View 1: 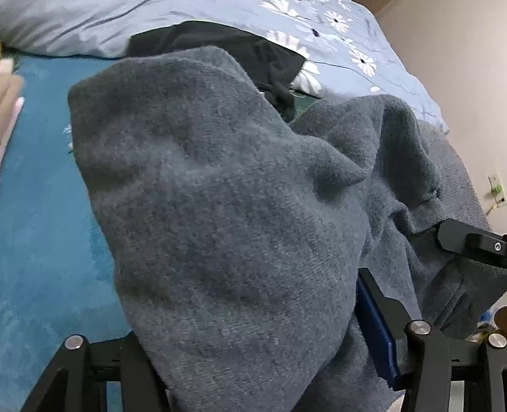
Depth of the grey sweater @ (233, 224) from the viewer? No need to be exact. 0.07 meters
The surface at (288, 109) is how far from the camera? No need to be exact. 0.63 meters
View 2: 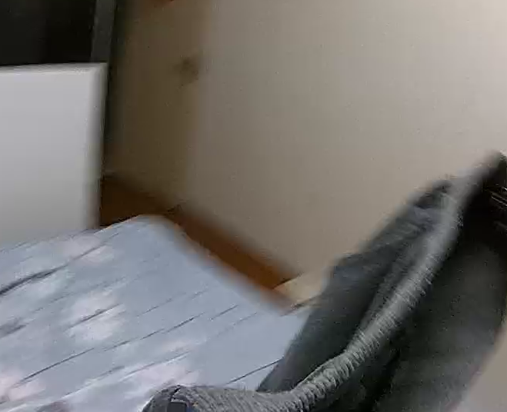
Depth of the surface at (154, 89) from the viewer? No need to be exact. 2.91 meters
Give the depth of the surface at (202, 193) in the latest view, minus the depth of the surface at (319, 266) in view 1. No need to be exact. 2.65 meters
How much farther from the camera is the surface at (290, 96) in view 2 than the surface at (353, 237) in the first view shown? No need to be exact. 2.13 meters
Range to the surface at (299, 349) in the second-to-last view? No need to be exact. 0.07 meters
